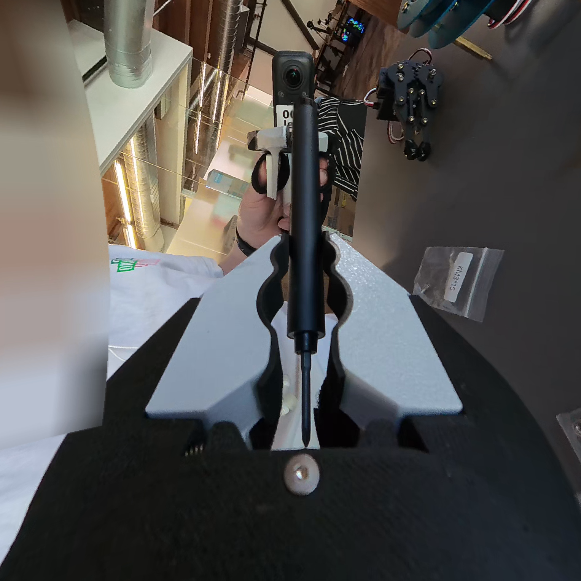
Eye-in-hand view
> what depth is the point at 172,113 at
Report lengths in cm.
392.9
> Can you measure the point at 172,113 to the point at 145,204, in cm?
135.4
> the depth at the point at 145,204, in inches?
178.9
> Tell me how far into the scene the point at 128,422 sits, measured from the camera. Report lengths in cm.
6.7
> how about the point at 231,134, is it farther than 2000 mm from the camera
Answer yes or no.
Yes
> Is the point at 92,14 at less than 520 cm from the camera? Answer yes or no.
Yes
